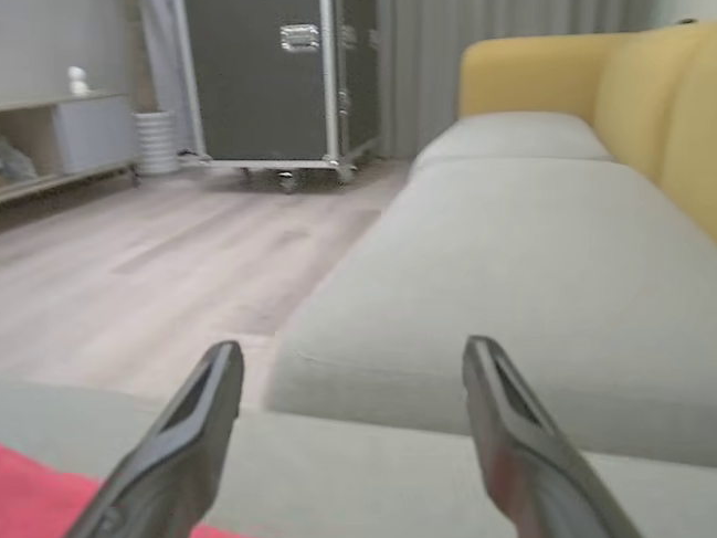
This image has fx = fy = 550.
### Tell me whether the surface at [80, 69] is closer to the camera than the surface at [634, 77].
A: Yes B: No
B

### Tell me whether the surface at [408, 372] is closer to the camera than the surface at [292, 176].
A: No B: Yes
B

### Tell me whether the surface at [166, 162] is closer to the camera than the surface at [347, 190].
A: Yes B: No
B

